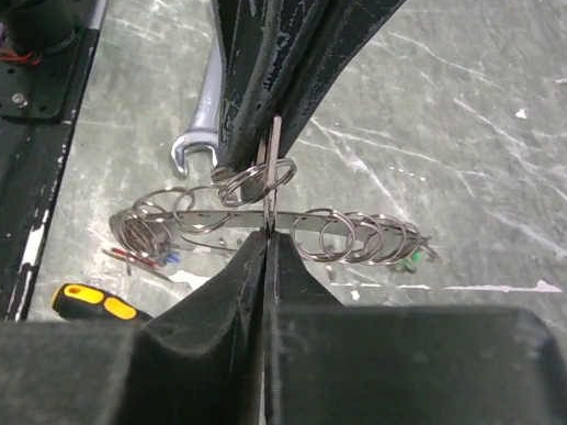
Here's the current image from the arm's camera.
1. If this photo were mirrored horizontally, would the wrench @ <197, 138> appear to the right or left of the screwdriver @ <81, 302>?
left
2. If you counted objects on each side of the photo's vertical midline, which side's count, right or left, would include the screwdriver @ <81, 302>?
left
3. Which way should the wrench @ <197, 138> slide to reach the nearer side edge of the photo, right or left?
left
